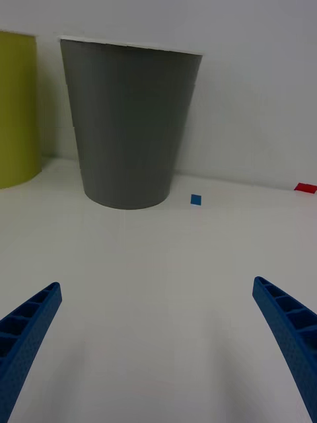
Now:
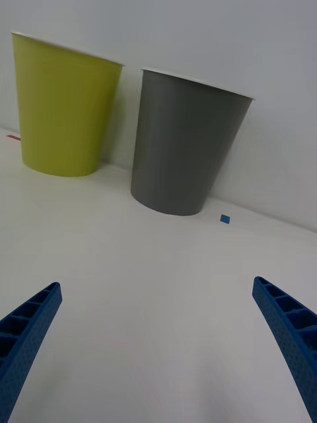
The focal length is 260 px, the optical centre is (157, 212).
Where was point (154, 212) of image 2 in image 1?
[114, 210]
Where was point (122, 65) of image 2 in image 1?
[34, 36]
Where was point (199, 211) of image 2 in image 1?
[166, 196]
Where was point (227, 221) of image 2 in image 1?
[199, 202]
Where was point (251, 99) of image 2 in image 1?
[201, 56]
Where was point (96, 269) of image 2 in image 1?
hidden
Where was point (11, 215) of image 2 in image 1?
out of view
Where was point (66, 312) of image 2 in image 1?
hidden
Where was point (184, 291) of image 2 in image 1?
[161, 310]
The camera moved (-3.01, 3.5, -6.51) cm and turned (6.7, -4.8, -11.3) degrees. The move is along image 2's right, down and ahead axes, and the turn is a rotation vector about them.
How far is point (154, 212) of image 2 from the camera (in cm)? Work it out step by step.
Match in image 1: (114, 210)
Lens distortion: small
With the camera's turn undone = (114, 210) rotated by (-6.7, 4.8, 11.3) degrees = (134, 234)
Disparity in y = 234 - 212 = 22 px
Pixels from centre = 234 - 212 = 22 px
Depth = (focal length · move down - pixels from centre · move ahead) / disparity = (260 · 3.5 - 22 · (-6.51)) / 22 = (910 - (-143.22)) / 22 = 1053.22 / 22 = 47.9 cm
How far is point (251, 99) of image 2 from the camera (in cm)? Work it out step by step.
Match in image 1: (201, 56)
Lens distortion: small
With the camera's turn undone = (201, 56) rotated by (-6.7, 4.8, 11.3) degrees = (246, 105)
Disparity in y = 105 - 99 = 6 px, too small to triangulate
Depth ≈ 42.9 cm
